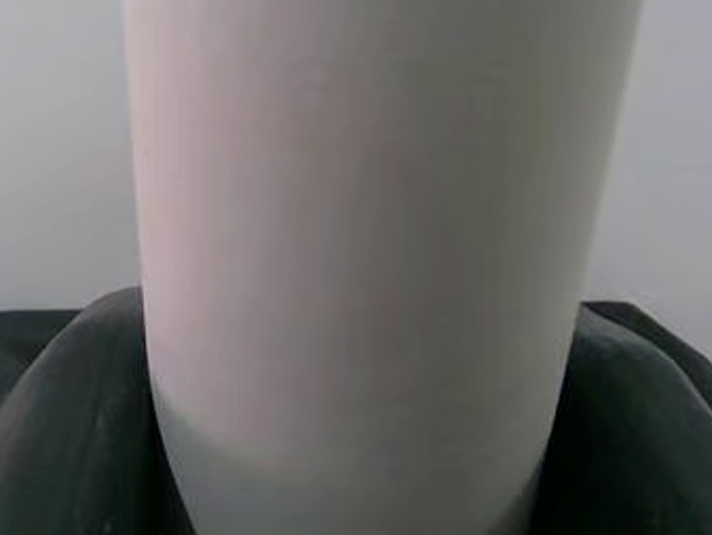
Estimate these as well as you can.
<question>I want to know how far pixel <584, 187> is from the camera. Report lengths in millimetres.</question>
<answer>About 60 mm from the camera.</answer>
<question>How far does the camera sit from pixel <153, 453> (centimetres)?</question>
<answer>Maybe 6.8 cm.</answer>
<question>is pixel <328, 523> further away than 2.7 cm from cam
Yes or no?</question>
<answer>yes</answer>
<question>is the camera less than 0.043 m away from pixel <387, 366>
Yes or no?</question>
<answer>no</answer>
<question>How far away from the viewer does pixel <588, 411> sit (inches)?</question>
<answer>2.8 in.</answer>
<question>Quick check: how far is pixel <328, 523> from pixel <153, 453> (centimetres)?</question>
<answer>Best guess: 1.6 cm.</answer>
